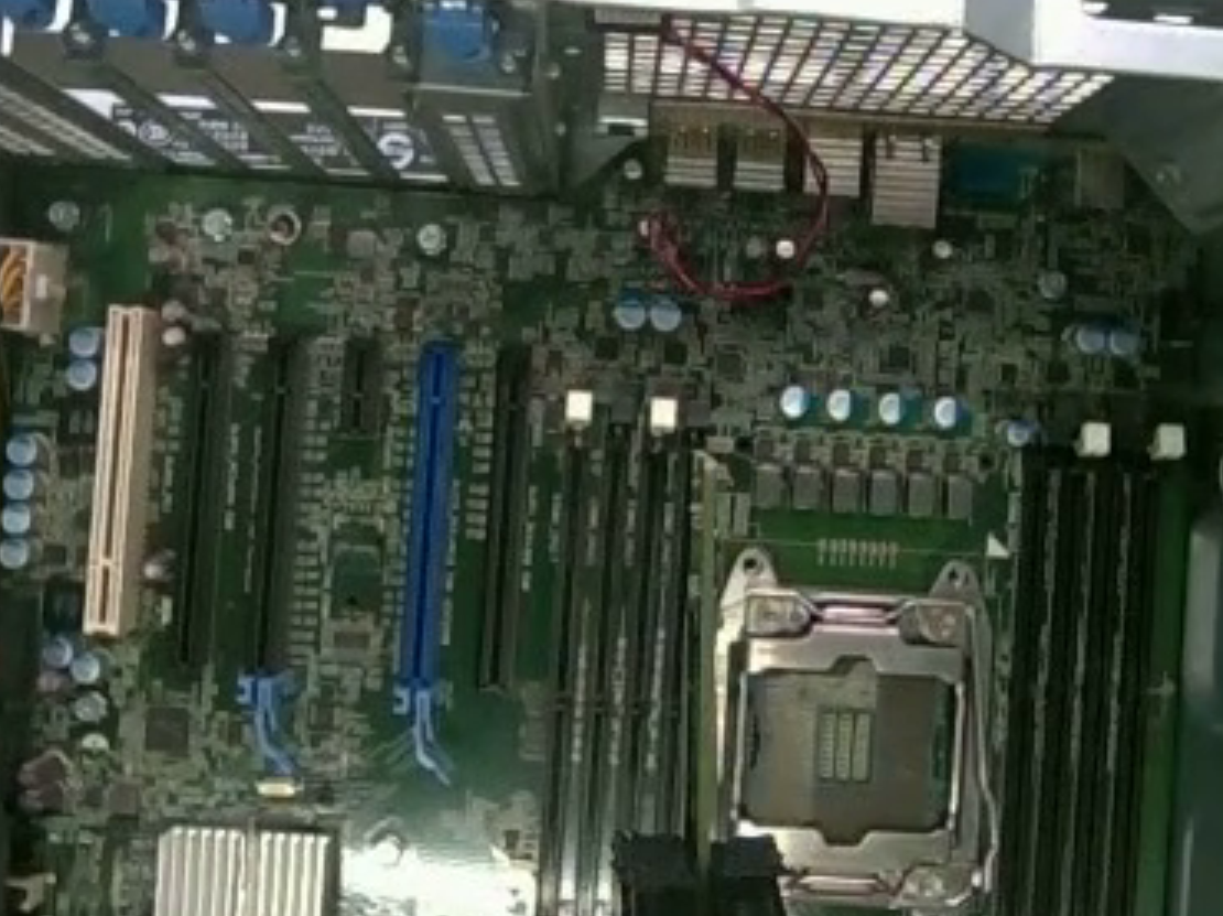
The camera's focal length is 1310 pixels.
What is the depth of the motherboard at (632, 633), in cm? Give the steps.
Physical size ~ 30.5 cm
Edge pixels: (40, 649), (1173, 620)
Size in pixels = sqrt((1173 - 40)**2 + (649 - 620)**2) = 1133 px
Distance from the camera = focal length * physical size / size in pixels = 1310 * 30.5 / 1133 = 35.3 cm
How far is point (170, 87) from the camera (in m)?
0.27
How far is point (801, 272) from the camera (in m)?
0.36
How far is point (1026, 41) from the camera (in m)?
0.22
